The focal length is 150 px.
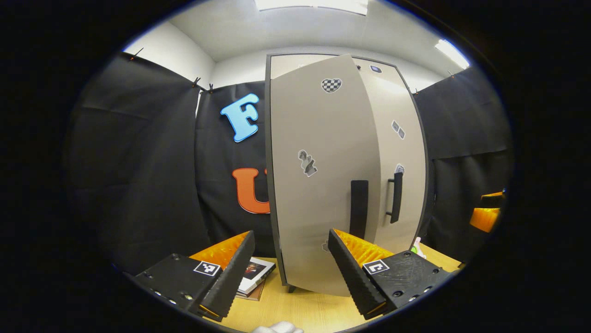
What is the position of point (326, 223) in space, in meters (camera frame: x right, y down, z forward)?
(0.071, 0.142, 0.309)

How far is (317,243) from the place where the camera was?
12.43 inches

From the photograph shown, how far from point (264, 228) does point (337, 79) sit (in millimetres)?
927

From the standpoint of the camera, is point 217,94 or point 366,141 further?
point 217,94

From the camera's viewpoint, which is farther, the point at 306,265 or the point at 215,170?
the point at 215,170

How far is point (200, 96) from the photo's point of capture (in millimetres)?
843

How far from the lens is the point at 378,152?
26.7 cm

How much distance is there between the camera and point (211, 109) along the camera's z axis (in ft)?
2.834

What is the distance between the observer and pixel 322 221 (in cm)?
31.3

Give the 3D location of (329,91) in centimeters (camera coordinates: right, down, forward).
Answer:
(8.1, -20.2, 29.4)

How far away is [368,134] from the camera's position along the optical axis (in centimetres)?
27.1

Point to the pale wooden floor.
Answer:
[304, 310]

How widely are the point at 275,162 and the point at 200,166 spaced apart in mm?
766

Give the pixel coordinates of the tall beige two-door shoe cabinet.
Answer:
(344,175)

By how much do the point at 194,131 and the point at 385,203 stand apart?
110.7cm

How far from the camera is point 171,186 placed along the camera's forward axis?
1.992 ft

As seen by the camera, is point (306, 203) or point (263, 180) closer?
point (306, 203)

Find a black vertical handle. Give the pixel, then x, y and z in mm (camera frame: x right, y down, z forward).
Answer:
(358, 208), at (129, 91, 267)

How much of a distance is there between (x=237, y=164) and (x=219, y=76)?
4.358 ft

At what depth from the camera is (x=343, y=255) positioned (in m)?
0.094
